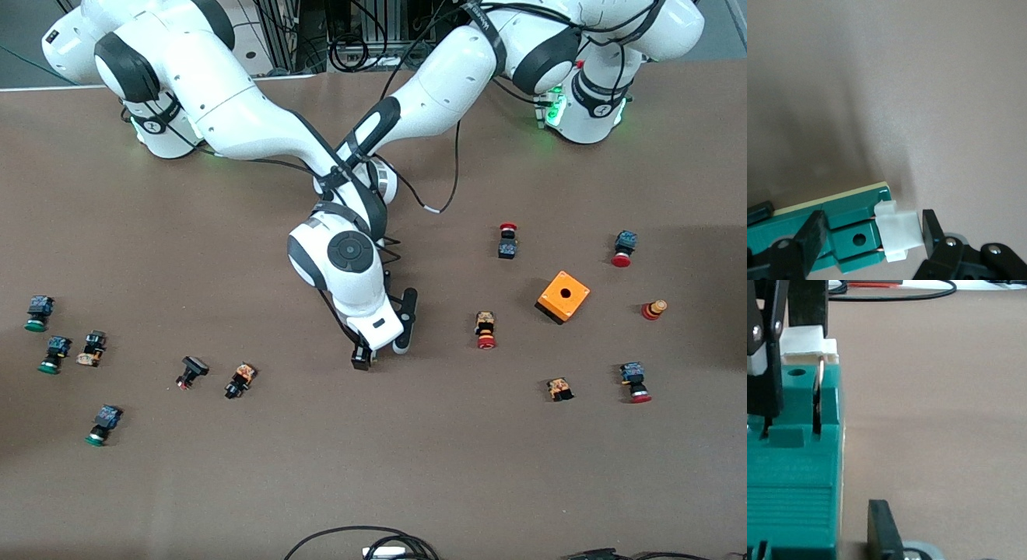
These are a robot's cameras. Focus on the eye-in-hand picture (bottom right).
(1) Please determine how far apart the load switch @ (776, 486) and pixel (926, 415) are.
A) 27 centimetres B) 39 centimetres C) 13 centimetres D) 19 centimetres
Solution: C
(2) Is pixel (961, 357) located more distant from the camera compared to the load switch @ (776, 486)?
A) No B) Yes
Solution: B
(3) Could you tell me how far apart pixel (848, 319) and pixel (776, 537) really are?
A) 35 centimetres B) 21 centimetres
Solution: A
